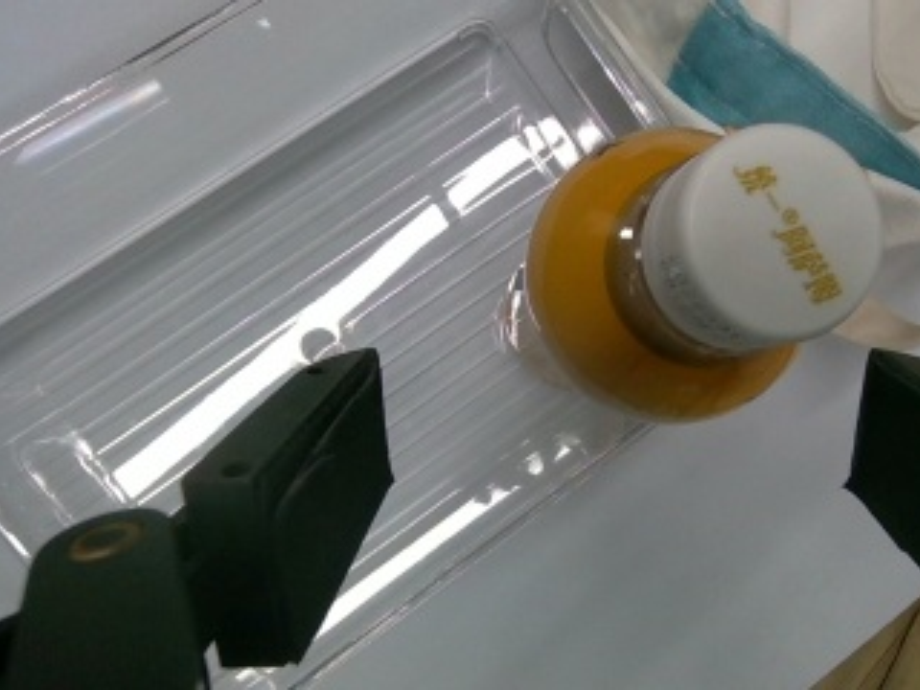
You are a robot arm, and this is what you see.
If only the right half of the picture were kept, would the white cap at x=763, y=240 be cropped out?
No

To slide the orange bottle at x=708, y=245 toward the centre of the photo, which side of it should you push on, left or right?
Right

